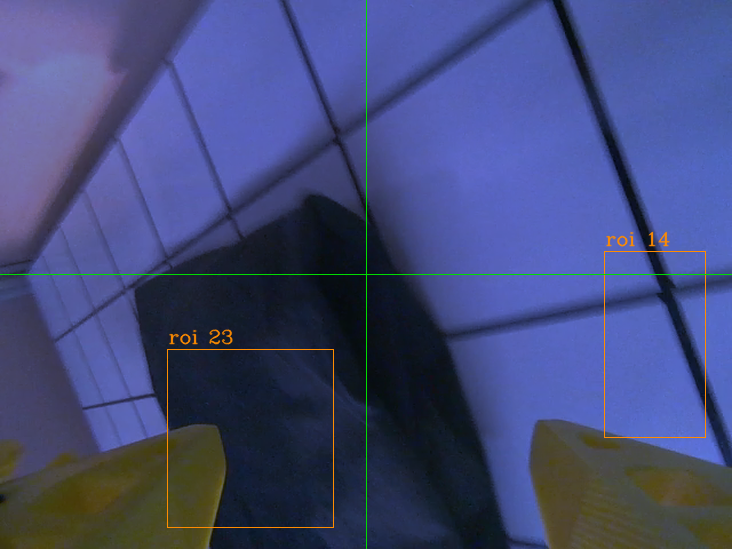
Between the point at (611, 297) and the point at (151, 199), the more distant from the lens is the point at (151, 199).
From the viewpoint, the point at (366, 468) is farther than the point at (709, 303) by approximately 6.2 centimetres.
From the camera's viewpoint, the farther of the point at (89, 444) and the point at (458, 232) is the point at (89, 444).
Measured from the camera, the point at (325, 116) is 20.4 centimetres away.
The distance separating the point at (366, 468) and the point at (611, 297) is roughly 11.9 centimetres.
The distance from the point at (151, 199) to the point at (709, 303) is 33.0 centimetres.
